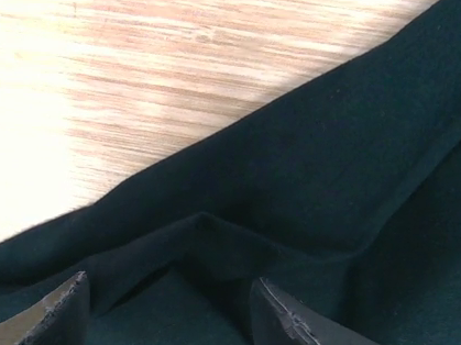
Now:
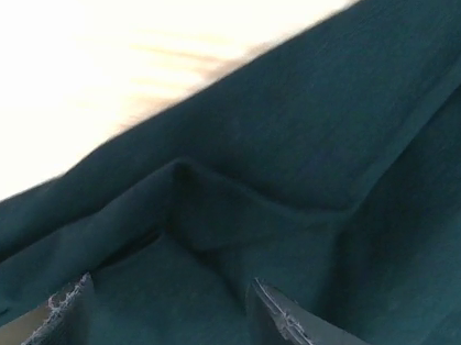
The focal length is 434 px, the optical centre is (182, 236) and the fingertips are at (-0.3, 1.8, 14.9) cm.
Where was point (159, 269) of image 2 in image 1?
[177, 296]
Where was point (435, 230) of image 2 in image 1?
[442, 269]
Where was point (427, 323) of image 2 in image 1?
out of view
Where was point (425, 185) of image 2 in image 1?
[433, 225]
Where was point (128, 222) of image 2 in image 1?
[149, 252]
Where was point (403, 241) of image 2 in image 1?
[411, 278]
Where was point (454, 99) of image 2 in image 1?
out of view
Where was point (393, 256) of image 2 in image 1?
[401, 292]
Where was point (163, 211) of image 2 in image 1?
[182, 242]
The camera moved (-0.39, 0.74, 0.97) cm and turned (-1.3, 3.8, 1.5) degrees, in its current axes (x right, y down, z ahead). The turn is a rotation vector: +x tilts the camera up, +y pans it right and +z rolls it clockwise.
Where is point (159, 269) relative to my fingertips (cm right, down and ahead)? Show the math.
Match in image 1: (177, 296)
Lens distortion: small
Corrected for the turn = (177, 296) rotated by (1.3, -3.8, -1.5) degrees = (150, 287)
Shift in y = 287 - 269 = 18 px
Pixels from centre = 287 - 236 = 51 px
Depth = (focal length * move down - pixels from centre * move ahead) / shift = (434 * 0.74 - 51 * 0.97) / 18 = (321.16 - 49.47) / 18 = 271.69 / 18 = 15.1 cm
Right of the camera = (x - centre x) * depth / focal length = (159 - 182) * 15.1 / 434 = -0.8 cm
Down from the camera = (y - centre y) * depth / focal length = (269 - 236) * 15.1 / 434 = 1.1 cm
Offset = (right, down, depth) - fingertips = (-0.8, 1.1, 15.1) - (-0.3, 1.8, 14.9) = (-0.5, -0.7, 0.2) cm
Would closing now pinch that exact spot? maybe
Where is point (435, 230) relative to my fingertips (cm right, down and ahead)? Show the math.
Match in image 1: (442, 269)
Lens distortion: small
Corrected for the turn = (442, 269) rotated by (1.3, -3.8, -1.5) degrees = (405, 252)
Shift in x = 405 - 435 = -30 px
Pixels from centre = 405 - 182 = 223 px
Depth = (focal length * move right - pixels from centre * move ahead) / shift = (434 * (-0.39) - 223 * 0.97) / (-30) = (-169.26 - 216.31) / (-30) = -385.57 / (-30) = 12.9 cm
Right of the camera = (x - centre x) * depth / focal length = (435 - 182) * 12.9 / 434 = 7.5 cm
Down from the camera = (y - centre y) * depth / focal length = (230 - 236) * 12.9 / 434 = -0.2 cm
Offset = (right, down, depth) - fingertips = (7.5, -0.2, 12.9) - (-0.3, 1.8, 14.9) = (7.8, -2.0, -2.0) cm
Would closing now pinch that exact spot? no
